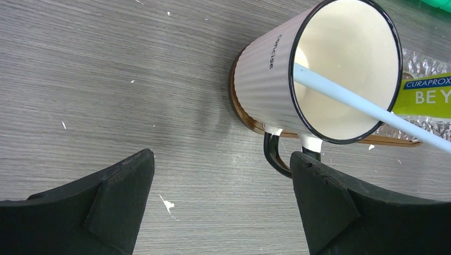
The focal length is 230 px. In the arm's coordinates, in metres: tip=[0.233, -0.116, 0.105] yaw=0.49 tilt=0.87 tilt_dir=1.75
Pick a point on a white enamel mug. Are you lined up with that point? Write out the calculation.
White enamel mug: at (339, 39)
Spot straight below the gripper: (191, 141)
Error right in the image ≈ 0.089 m
Error up in the image ≈ 0.083 m
Image right, in the arm's axes = (cos(yaw), sin(yaw)) = (cos(0.49), sin(0.49)) = (0.882, 0.471)
Image up, in the arm's axes = (-sin(yaw), cos(yaw)) = (-0.471, 0.882)
Move = error right · image right + error up · image up = 0.089 · (0.882, 0.471) + 0.083 · (-0.471, 0.882) = (0.039, 0.115) m
Goal = tip + move = (0.233, -0.116) + (0.039, 0.115) = (0.272, -0.001) m
Distance to move = √(0.039² + 0.115²) = 0.121 m
Lined up (within 0.02 m)? 0.121 ≥ 0.02, so no
